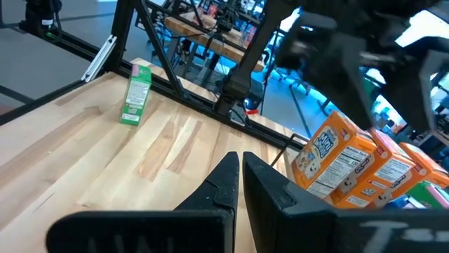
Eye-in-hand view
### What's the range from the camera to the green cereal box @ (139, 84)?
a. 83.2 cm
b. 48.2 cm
b

